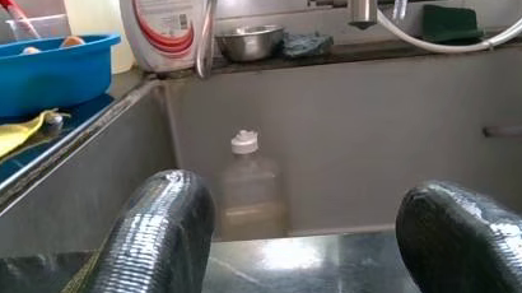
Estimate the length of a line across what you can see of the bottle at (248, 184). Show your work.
Physical size ≈ 7.0 cm
Opposite edges: (220, 186), (281, 182)
Size in pixels = √((281 - 220)² + (186 - 182)²) = 61 px
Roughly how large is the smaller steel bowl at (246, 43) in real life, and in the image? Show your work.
Physical size ≈ 7.2 cm
Opposite edges: (218, 43), (280, 43)
Size in pixels = 280 - 218 = 62 px
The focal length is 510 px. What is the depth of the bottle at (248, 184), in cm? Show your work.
Depth = focal length · physical size / size in pixels = 510 · 7.0 / 61 = 58.5 cm
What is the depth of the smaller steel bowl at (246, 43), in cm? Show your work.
Depth = focal length · physical size / size in pixels = 510 · 7.2 / 62 = 59.2 cm
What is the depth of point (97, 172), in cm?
39.9
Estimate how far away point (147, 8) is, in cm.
56.8
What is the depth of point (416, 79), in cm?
58.4
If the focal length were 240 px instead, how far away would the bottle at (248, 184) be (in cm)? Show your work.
Depth = focal length · physical size / size in pixels = 240 · 7.0 / 61 = 27.5 cm
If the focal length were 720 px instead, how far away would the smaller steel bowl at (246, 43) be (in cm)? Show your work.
Depth = focal length · physical size / size in pixels = 720 · 7.2 / 62 = 83.6 cm
